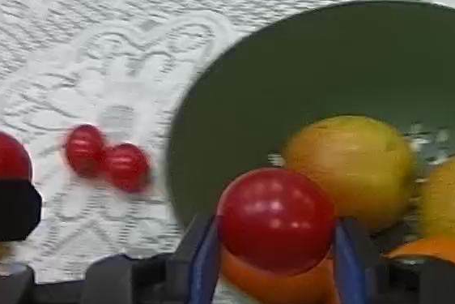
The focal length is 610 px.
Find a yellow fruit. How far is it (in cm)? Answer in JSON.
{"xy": [361, 160], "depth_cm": 28.4}
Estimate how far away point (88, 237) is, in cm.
33.4
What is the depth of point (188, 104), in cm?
29.2
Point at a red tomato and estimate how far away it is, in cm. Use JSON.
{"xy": [276, 219], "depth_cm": 14.1}
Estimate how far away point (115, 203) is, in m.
0.351
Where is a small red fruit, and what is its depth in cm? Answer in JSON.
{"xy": [123, 164], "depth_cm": 34.9}
